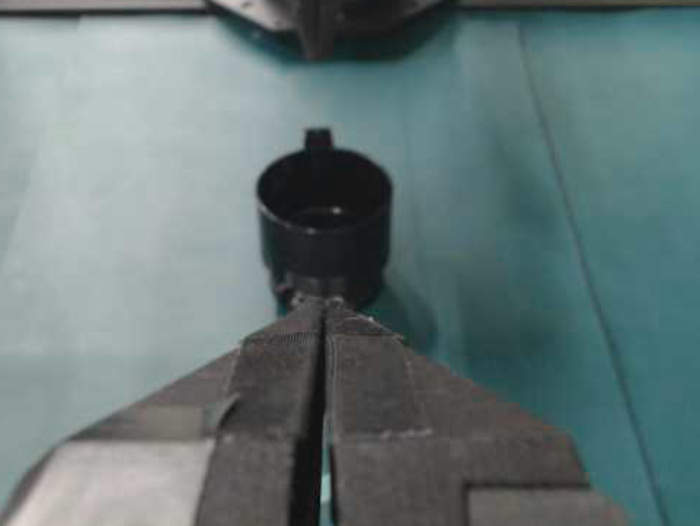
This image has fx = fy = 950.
depth of the point at 534,306
Round it. Tell me briefly.
About 0.51 m.
whats closer to the camera the point at 517,140 or the point at 659,340
Tell me briefly.
That's the point at 659,340.
Of the point at 245,156 and the point at 598,290, which has the smaller depth? Tell me briefly.
The nearer one is the point at 598,290.
Could you check if the point at 681,185 is closer to the camera than 0.9 m? (Y/N)
Y
What's the distance from my viewpoint to the point at 90,246? Round it. Tell me briefly.
It's about 0.55 m away.
